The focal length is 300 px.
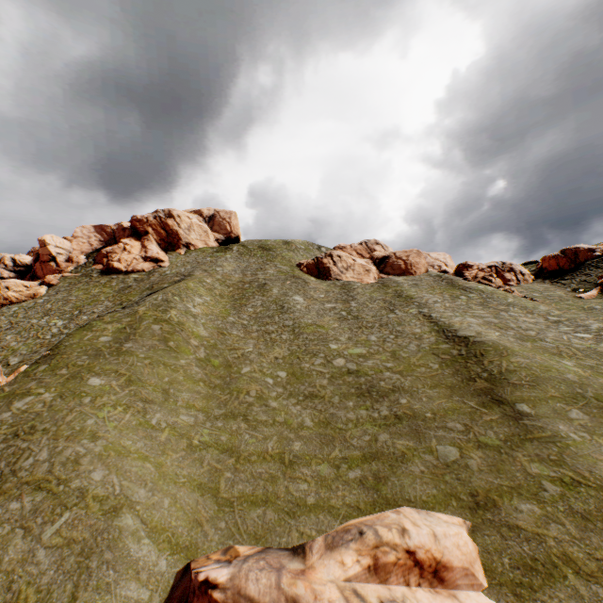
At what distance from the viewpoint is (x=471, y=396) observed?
21797mm

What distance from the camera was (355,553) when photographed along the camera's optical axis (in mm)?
10914

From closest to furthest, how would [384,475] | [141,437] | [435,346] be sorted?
[384,475]
[141,437]
[435,346]

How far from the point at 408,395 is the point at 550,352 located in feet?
46.0

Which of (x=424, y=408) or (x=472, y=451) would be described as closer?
(x=472, y=451)

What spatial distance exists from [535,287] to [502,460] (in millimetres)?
43589

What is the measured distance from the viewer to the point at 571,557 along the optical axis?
1154 cm

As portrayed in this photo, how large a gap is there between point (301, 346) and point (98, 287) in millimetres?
43279

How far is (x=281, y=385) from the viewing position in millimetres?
26422

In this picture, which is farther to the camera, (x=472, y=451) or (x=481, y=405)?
(x=481, y=405)

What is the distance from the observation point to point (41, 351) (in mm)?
36219

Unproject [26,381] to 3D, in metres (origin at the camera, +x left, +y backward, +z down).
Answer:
(20.64, -22.66, 5.98)

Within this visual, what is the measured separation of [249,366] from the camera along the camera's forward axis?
95.1 feet

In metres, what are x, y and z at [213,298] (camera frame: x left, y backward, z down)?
(13.03, -44.59, -0.49)

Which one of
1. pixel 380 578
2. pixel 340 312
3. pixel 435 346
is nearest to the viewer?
pixel 380 578

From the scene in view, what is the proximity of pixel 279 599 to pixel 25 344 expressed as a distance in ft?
150

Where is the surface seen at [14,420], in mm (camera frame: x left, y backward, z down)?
(17277, -18156, 7177)

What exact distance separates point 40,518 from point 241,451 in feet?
31.5

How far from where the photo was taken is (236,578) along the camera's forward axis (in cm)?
962

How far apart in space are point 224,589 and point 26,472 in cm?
1210

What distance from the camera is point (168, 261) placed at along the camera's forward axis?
64.3 meters

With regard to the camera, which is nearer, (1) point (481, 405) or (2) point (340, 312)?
(1) point (481, 405)

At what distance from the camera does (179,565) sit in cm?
1231
